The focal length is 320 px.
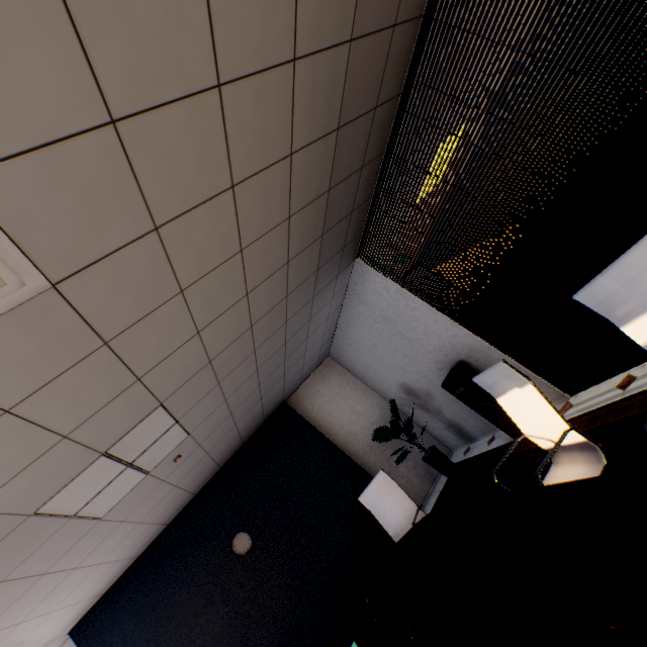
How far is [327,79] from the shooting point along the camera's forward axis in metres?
1.94

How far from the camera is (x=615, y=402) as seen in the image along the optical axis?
2.88 m

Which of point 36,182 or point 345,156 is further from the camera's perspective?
point 345,156

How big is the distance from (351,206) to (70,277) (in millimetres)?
2554

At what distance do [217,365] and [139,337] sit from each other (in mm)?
1113

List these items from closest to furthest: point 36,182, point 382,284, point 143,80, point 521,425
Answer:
point 36,182 < point 143,80 < point 521,425 < point 382,284

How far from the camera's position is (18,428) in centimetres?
165

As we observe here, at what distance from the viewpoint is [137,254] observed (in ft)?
5.27

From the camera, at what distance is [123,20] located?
104cm

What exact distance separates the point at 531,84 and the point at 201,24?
7.21 feet

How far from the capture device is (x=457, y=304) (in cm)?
384

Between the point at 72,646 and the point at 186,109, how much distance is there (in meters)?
6.37

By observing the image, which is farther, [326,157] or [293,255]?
[293,255]

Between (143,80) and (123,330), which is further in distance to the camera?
(123,330)

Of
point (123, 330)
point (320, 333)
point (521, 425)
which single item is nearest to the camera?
point (123, 330)

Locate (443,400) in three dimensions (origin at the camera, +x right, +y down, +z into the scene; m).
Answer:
(1.94, 1.25, 5.24)

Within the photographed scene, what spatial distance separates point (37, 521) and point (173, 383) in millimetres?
1227

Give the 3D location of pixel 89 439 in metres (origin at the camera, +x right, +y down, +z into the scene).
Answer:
(-1.56, 0.77, 2.16)

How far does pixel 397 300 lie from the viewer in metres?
4.42

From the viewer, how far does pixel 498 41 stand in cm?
219

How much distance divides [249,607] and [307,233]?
5.01 metres

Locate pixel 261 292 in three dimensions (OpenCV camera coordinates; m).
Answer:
(-0.55, -0.27, 2.86)

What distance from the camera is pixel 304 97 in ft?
6.18
